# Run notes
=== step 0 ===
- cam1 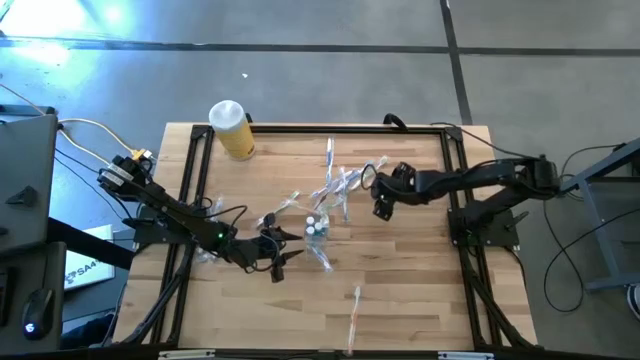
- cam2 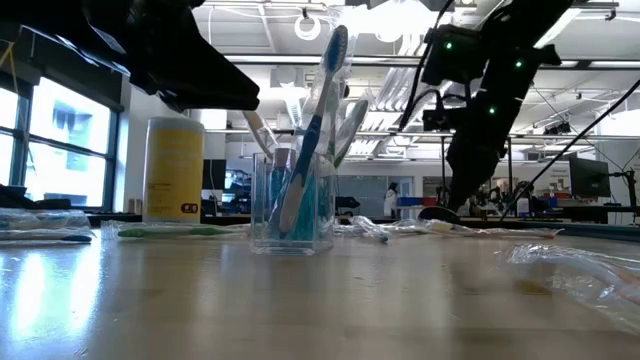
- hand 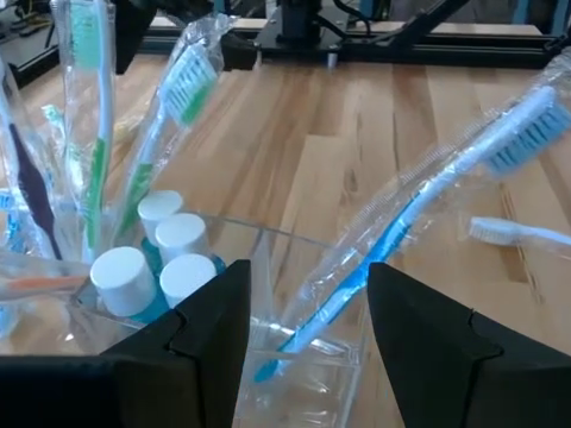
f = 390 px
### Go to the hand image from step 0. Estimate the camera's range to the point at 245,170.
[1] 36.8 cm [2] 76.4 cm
[1]

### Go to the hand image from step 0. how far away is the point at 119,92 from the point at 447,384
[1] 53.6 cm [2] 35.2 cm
[1]

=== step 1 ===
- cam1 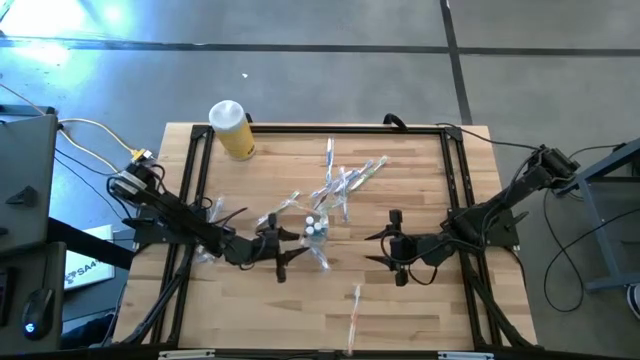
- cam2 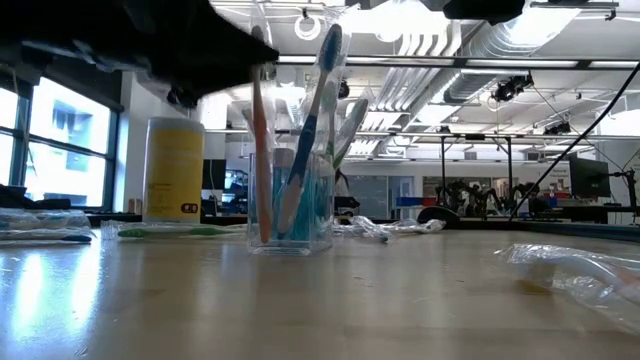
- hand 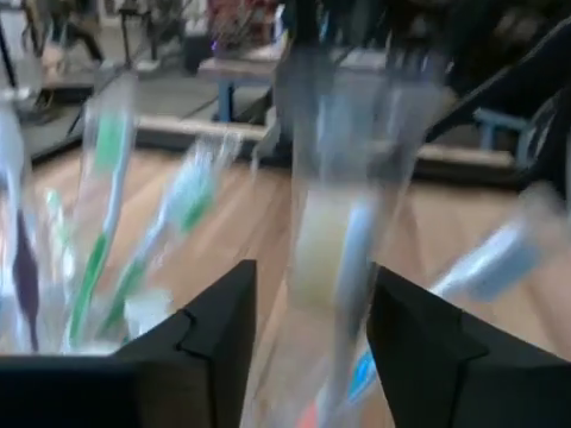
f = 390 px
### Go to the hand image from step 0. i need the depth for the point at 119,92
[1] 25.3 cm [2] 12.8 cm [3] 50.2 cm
[3]

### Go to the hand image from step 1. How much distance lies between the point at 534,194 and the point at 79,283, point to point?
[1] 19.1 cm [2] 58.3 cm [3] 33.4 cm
[2]

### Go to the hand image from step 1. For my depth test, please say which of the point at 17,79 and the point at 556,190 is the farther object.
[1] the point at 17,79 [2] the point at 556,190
[1]

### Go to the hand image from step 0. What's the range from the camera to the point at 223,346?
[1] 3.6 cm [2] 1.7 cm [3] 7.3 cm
[3]

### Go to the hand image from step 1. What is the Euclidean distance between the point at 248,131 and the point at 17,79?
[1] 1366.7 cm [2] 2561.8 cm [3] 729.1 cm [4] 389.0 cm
[4]

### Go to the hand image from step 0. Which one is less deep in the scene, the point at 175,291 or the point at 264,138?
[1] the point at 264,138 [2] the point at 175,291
[2]

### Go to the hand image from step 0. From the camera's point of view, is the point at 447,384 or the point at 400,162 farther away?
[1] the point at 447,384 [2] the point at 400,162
[2]

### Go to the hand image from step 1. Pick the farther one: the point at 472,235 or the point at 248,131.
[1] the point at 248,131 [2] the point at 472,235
[1]

